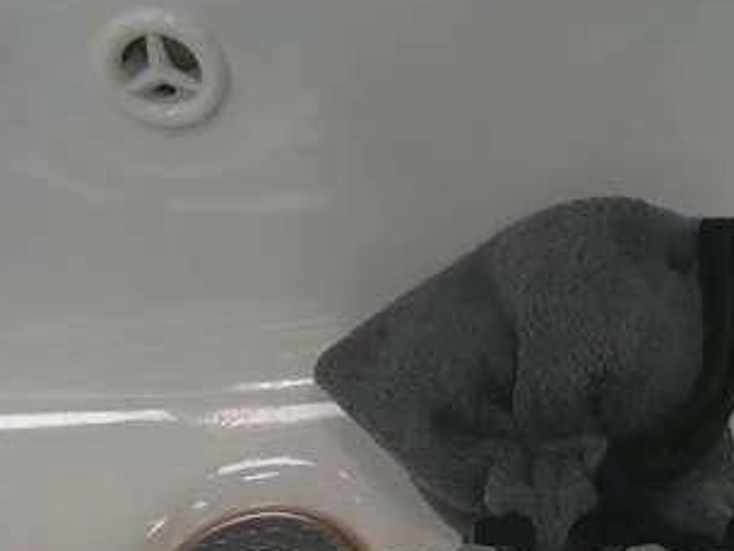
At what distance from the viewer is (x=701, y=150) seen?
23.2 cm

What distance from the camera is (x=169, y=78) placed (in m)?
0.247

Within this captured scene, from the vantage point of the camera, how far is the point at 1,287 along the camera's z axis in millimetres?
290

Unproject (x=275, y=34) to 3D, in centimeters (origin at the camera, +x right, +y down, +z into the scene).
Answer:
(-2.2, -5.9, 23.8)

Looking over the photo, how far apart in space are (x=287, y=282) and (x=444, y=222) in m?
0.050

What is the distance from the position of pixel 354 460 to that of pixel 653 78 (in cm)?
13.1

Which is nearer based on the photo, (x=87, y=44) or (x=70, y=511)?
(x=87, y=44)

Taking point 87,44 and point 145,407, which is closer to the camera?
point 87,44

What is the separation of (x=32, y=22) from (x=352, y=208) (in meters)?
0.090

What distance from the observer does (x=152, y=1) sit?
0.784 feet

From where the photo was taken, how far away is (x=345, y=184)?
0.256 meters

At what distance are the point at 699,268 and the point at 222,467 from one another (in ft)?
0.504

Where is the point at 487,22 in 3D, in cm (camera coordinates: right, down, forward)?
(2.9, -6.1, 22.7)

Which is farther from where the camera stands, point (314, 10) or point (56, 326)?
point (56, 326)

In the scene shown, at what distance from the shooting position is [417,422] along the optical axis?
0.218 m

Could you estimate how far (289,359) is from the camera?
0.939ft

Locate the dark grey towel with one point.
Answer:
(571,350)

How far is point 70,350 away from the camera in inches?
11.71
